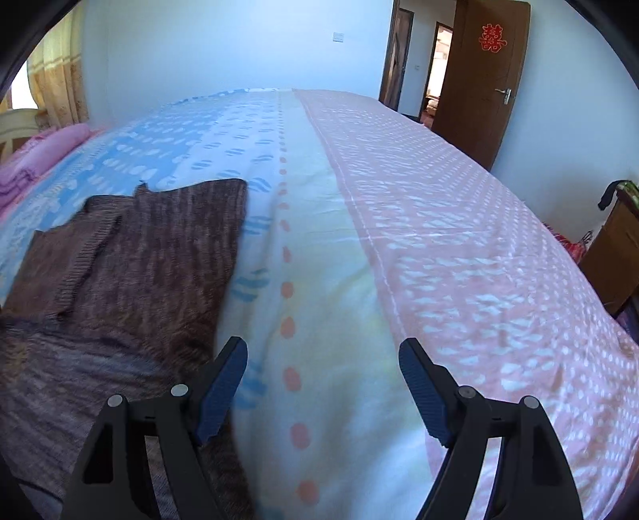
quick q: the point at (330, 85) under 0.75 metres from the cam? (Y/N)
N.

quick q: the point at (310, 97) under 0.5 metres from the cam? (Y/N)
N.

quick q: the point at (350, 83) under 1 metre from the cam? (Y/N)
N.

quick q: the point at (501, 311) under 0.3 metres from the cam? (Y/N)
Y.

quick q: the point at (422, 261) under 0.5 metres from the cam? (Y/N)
Y.

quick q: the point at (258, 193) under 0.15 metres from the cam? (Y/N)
N.

